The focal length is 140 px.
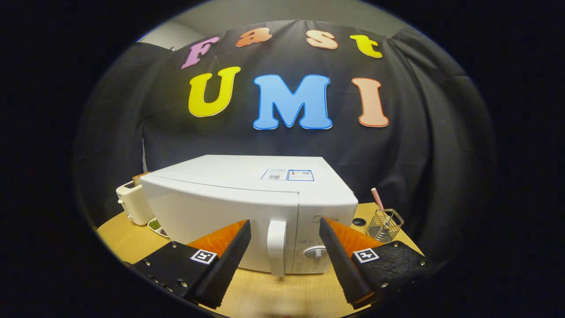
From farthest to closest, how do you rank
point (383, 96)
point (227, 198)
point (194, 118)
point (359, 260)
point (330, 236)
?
point (194, 118), point (383, 96), point (227, 198), point (330, 236), point (359, 260)

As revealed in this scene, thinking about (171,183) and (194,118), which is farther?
(194,118)

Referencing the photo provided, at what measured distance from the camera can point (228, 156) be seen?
0.397 m

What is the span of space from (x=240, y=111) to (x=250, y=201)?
555 mm

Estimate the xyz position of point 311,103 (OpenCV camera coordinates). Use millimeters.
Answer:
(103, -289, 542)

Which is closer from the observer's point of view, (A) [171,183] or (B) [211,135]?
(A) [171,183]

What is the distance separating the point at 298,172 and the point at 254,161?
0.131 metres

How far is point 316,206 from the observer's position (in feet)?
0.488

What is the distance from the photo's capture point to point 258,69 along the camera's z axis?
533mm

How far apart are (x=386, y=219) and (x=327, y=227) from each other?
30.2cm

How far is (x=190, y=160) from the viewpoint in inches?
13.44

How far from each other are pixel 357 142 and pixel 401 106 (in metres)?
0.341

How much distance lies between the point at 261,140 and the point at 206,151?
0.285 metres

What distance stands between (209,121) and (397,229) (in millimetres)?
855

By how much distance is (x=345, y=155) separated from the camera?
567 mm

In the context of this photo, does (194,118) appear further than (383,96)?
Yes

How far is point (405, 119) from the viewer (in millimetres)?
470

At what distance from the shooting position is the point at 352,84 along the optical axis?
503 mm

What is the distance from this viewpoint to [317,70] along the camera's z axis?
0.509 m

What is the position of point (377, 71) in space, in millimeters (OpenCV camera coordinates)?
(466, -547, 466)

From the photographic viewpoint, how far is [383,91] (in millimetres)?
484

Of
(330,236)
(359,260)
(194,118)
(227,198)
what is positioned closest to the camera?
(359,260)

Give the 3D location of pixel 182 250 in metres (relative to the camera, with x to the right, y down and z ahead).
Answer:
(-0.072, 0.069, 0.062)
